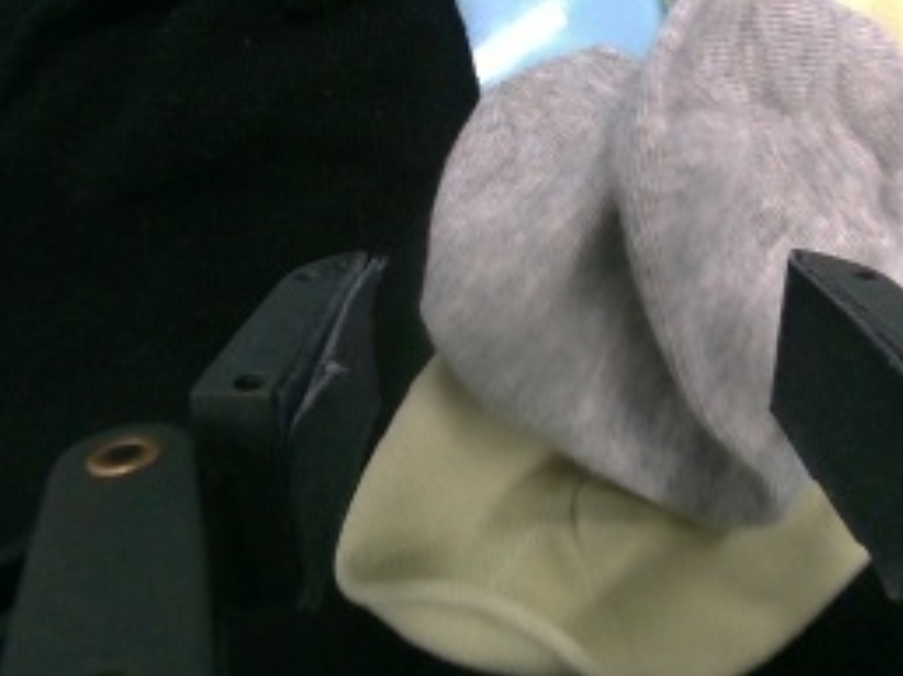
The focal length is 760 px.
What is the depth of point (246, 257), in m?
0.117
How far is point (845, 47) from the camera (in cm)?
12.8
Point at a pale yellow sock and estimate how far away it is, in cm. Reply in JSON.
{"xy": [544, 579], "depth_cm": 11.6}
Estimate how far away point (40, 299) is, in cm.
10.8
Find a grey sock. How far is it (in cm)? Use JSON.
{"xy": [533, 309], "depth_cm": 11.1}
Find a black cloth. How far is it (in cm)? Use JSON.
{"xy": [120, 106], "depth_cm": 11.0}
